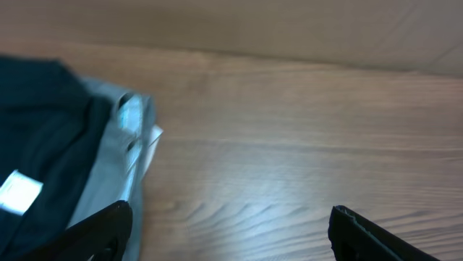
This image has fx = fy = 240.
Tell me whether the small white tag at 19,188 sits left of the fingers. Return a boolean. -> true
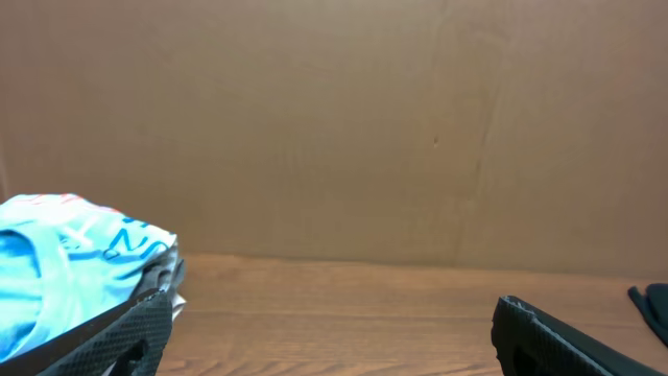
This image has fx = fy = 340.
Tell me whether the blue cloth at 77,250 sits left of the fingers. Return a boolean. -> true
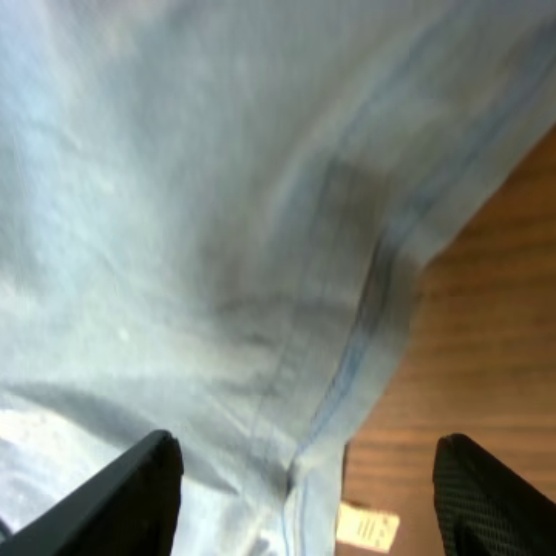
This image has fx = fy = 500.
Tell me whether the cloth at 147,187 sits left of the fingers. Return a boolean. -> true
